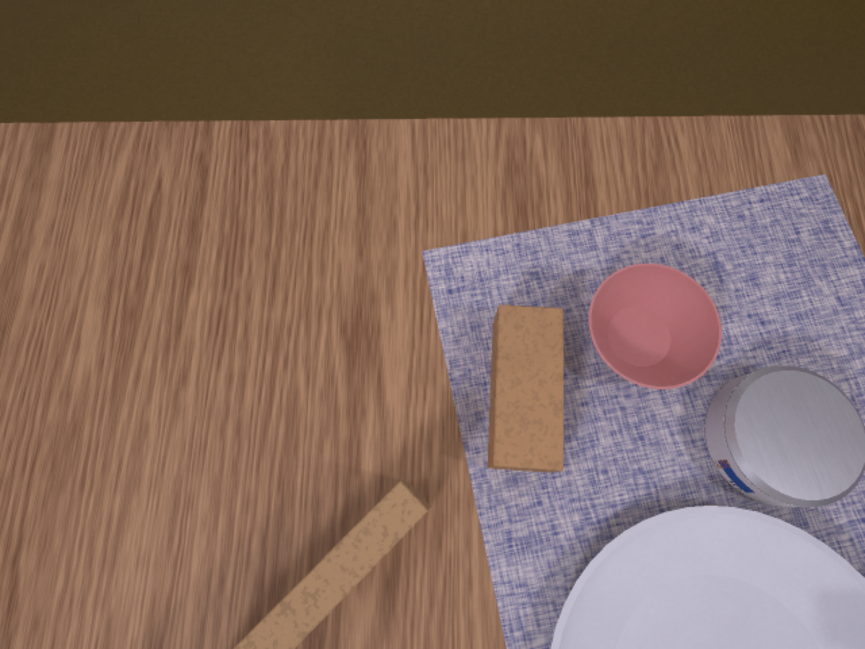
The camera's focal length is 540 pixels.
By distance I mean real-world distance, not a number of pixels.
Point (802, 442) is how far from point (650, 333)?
108 mm
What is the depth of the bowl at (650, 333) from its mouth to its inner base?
29 mm
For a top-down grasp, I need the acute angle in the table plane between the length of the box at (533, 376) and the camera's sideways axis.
86 deg
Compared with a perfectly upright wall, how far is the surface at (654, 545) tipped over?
64 deg
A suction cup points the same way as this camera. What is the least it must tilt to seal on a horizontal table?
17 deg
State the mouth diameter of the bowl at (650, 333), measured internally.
80 mm
